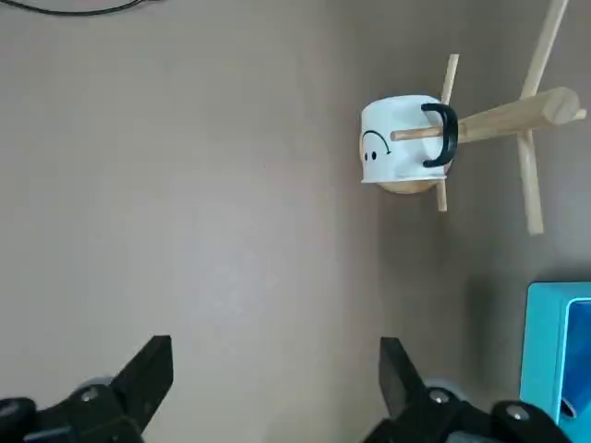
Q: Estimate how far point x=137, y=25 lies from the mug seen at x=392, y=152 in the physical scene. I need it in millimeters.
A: 455
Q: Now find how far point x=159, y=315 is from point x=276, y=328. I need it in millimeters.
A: 201
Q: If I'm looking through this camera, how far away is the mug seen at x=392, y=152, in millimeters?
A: 344
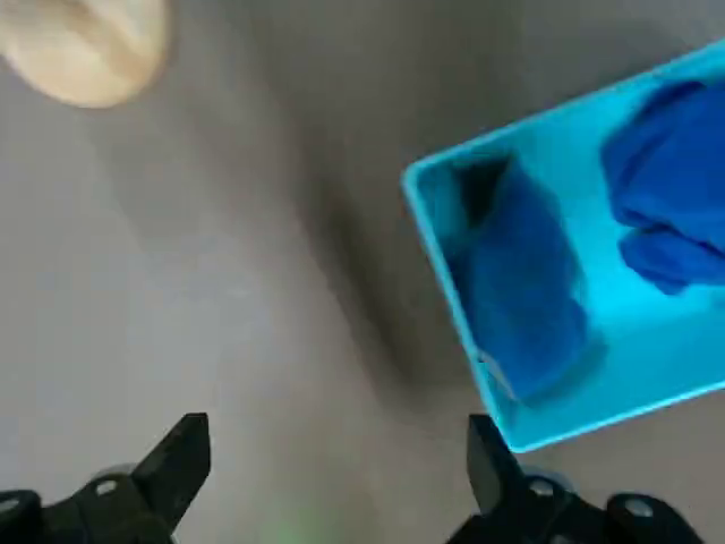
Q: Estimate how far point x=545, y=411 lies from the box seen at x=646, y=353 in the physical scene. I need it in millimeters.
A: 112
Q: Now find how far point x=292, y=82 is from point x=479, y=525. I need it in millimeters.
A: 378
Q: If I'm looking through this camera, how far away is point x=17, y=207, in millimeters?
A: 407
